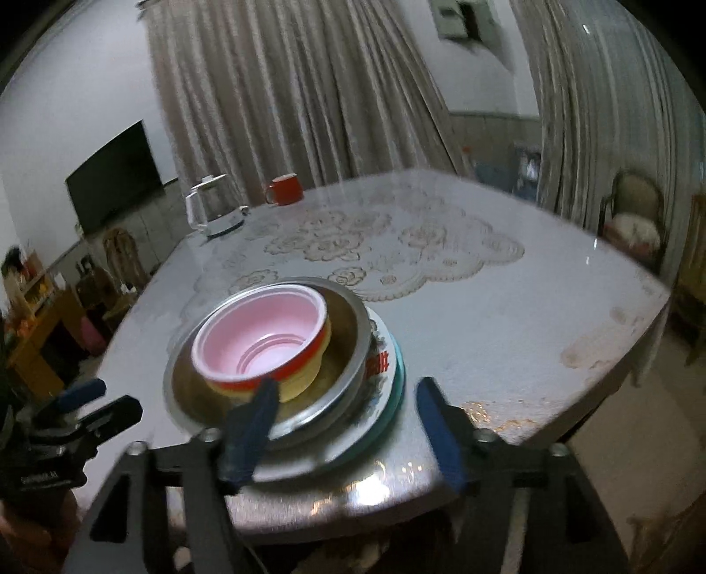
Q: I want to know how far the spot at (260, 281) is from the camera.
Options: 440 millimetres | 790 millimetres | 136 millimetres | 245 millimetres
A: 440 millimetres
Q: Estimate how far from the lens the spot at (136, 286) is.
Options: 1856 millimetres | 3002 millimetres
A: 1856 millimetres
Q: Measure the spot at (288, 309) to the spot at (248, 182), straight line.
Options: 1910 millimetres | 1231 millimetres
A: 1910 millimetres
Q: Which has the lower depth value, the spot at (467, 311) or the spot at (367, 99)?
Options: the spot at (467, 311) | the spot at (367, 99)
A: the spot at (467, 311)
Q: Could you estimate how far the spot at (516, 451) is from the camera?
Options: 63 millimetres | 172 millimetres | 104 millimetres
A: 63 millimetres
